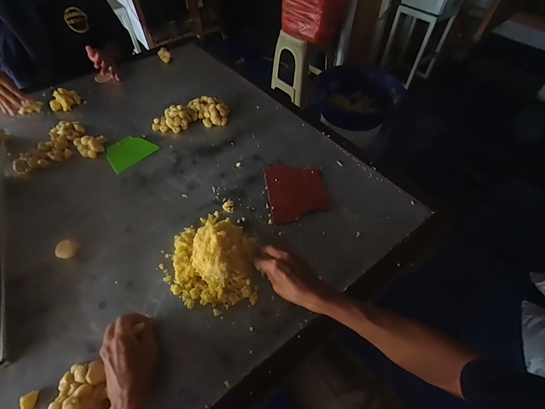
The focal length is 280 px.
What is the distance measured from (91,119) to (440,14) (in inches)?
93.49

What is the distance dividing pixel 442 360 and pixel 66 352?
596mm

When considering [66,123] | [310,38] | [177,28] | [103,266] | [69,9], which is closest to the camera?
[103,266]

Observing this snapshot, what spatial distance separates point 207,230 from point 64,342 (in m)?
0.31

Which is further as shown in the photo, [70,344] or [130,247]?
[130,247]

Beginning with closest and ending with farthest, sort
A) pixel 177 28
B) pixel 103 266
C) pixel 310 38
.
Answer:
1. pixel 103 266
2. pixel 310 38
3. pixel 177 28

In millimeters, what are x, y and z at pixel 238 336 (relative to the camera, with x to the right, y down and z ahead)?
(-59, 228, 477)

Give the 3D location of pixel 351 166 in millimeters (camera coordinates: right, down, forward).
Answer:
(206, -99, 723)

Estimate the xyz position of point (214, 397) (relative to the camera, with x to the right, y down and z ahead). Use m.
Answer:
(-0.089, 0.296, 0.423)

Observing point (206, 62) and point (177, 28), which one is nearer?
point (206, 62)

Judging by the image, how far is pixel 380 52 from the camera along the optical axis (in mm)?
2253

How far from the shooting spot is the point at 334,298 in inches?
17.82

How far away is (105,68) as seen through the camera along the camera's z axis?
0.93 meters

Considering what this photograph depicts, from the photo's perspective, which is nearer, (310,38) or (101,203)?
(101,203)

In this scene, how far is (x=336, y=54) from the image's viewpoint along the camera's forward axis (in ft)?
6.79

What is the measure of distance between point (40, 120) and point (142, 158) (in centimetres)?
37.9

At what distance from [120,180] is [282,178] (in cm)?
40.6

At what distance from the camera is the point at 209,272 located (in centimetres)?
50.2

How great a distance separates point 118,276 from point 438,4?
253.6 centimetres

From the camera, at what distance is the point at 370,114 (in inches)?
51.26

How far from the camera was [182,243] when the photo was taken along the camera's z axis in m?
0.57

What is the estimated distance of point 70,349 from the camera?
18.63 inches

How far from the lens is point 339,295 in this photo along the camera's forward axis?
0.46m
